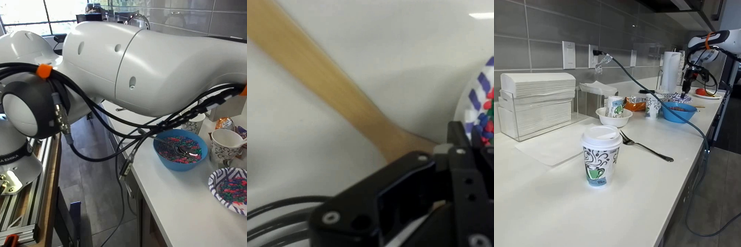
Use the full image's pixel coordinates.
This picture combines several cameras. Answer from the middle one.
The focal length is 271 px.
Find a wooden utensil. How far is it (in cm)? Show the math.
Position in the image: (301, 62)
Edges: (296, 78), (322, 49)
Size in pixels = √((322 − 296)² + (78 − 49)²) = 39 px
Real size ≈ 2.4 cm
Distance from the camera = focal length × real size ÷ size in pixels = 271 × 2.4 ÷ 39 = 16.7 cm
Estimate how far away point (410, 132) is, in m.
0.227
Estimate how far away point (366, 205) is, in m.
0.091
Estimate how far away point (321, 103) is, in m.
0.186
